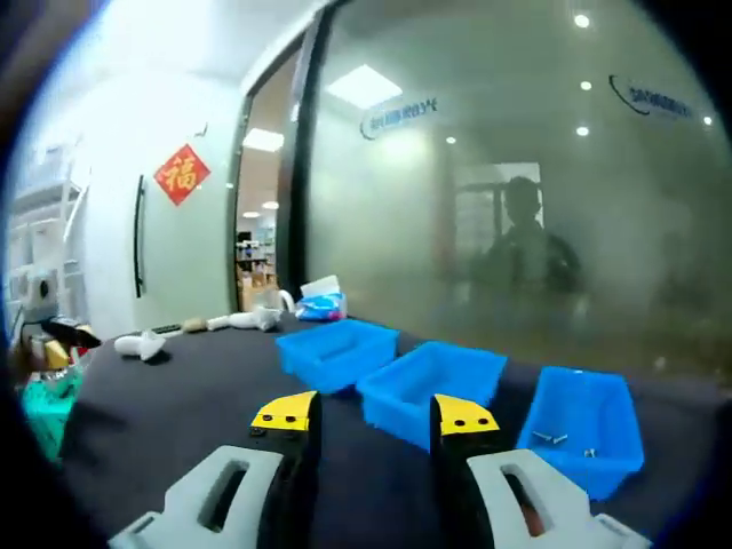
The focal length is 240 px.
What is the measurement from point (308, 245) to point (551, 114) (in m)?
0.805

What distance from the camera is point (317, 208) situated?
30.12 inches

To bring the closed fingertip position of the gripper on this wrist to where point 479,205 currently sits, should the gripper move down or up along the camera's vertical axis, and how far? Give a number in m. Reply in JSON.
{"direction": "up", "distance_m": 0.199}

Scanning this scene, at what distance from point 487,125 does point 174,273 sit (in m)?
1.779

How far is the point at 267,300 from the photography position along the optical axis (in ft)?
2.002

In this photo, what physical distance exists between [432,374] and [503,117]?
476 mm

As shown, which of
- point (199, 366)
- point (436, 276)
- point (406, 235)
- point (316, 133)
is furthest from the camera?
point (316, 133)

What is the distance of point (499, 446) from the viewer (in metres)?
0.059

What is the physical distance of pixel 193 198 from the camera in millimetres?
1209

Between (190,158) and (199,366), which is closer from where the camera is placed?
(199,366)

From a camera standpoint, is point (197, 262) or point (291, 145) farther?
point (197, 262)

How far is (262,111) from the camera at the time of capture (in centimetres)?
120.4

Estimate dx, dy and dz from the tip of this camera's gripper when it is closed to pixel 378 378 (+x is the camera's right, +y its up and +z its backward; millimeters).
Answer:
(-10, -50, -125)

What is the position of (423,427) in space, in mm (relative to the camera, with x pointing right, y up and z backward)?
(42, -132, -189)

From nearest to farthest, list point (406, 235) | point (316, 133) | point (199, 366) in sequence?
1. point (199, 366)
2. point (406, 235)
3. point (316, 133)

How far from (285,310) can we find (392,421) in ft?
1.871

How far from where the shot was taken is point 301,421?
7.6cm

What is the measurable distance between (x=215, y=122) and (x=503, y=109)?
184.2cm

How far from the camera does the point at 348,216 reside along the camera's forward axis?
660 mm

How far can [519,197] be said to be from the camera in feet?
1.161

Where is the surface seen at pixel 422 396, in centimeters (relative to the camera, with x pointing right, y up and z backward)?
(6.0, -15.1, -29.1)

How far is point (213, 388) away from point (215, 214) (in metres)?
1.520

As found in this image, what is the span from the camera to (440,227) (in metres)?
0.473

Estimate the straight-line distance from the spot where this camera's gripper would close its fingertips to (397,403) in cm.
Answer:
9.6

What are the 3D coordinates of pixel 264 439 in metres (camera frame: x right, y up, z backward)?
(-0.038, -0.053, -0.062)

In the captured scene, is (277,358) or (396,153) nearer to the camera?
(277,358)

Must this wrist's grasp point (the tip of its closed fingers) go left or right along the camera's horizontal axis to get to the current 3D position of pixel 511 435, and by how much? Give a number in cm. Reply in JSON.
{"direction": "right", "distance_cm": 13.0}
